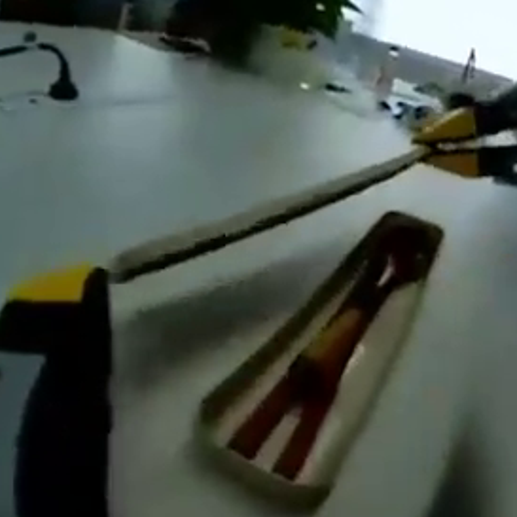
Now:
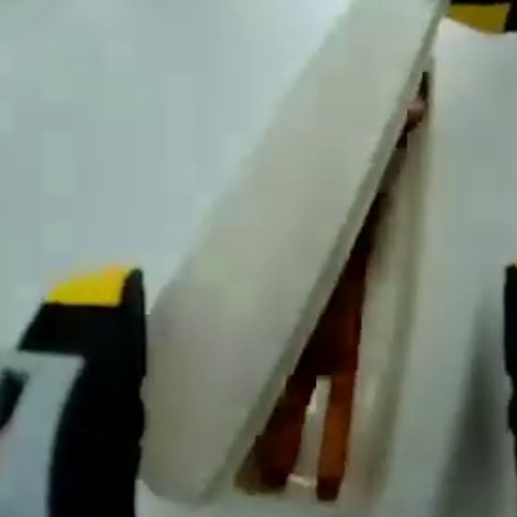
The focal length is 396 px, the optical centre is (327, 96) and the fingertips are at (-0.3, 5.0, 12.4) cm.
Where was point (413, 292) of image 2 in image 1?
[394, 366]
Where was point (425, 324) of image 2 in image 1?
[399, 390]
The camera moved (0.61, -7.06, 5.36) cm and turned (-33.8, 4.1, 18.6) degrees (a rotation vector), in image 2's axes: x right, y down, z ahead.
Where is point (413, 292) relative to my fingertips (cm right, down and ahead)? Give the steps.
Match in image 1: (394, 366)
Lens distortion: too large to triangulate
Estimated depth ≈ 14.3 cm
Right of the camera ≈ 3.5 cm
Down from the camera ≈ 7.9 cm
From the fingertips = (right, down, depth) - fingertips = (3.5, 7.9, 14.3) - (-0.3, 5.0, 12.4) = (3.8, 2.9, 1.9) cm
Between the fingers? no
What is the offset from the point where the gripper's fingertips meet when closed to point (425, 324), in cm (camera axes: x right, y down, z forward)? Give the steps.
Match in image 1: (399, 390)
Lens distortion: too large to triangulate
Estimated depth ≈ 13.3 cm
Right of the camera ≈ 3.8 cm
Down from the camera ≈ 8.9 cm
From the fingertips = (right, down, depth) - fingertips = (3.8, 8.9, 13.3) - (-0.3, 5.0, 12.4) = (4.1, 3.9, 0.9) cm
Between the fingers? no
